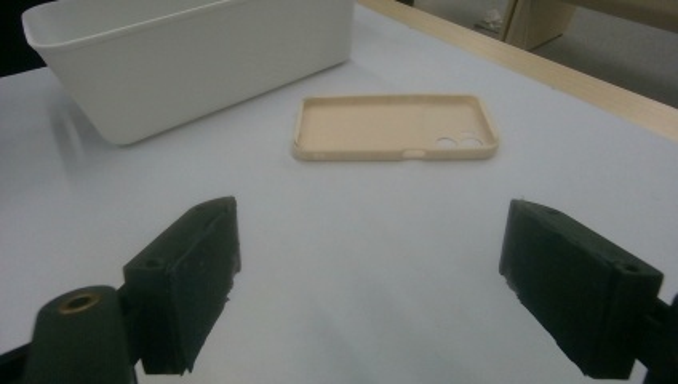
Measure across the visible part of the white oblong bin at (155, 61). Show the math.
Actual size: about 22.0 cm
Edge pixels: (53, 72), (317, 72)
Size in pixels = 317 - 53 = 264 px
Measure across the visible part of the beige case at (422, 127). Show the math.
Actual size: about 16.7 cm
Edge pixels: (298, 127), (493, 127)
Size in pixels = 493 - 298 = 195 px
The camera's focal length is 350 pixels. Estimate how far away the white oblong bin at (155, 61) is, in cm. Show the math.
Depth = focal length * actual size / size in pixels = 350 * 22.0 / 264 = 29.2 cm
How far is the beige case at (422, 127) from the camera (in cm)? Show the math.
Depth = focal length * actual size / size in pixels = 350 * 16.7 / 195 = 30.0 cm
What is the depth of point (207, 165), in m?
0.282
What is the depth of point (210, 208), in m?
0.088
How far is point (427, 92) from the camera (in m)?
0.344
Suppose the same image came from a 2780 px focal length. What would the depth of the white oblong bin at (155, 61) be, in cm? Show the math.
Depth = focal length * actual size / size in pixels = 2780 * 22.0 / 264 = 231.7 cm
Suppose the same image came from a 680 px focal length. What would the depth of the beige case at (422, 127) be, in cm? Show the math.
Depth = focal length * actual size / size in pixels = 680 * 16.7 / 195 = 58.2 cm
